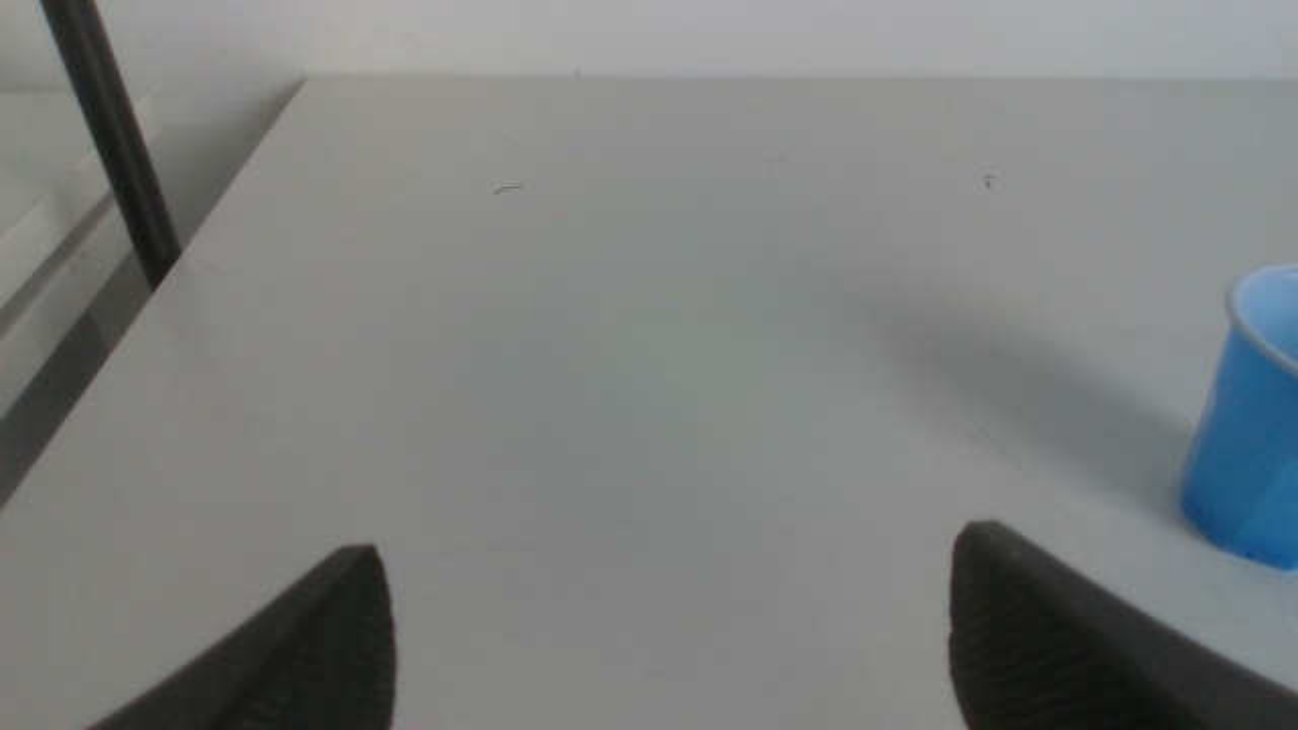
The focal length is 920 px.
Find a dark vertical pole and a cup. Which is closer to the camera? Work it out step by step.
Dark vertical pole: at (112, 132), depth ≈ 39.2 cm
Cup: at (1248, 422), depth ≈ 27.2 cm
Compare the depths: 27.2 < 39.2
Closer to the camera: cup
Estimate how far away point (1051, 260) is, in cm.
43.3
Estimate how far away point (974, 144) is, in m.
0.535
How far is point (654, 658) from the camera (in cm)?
26.2
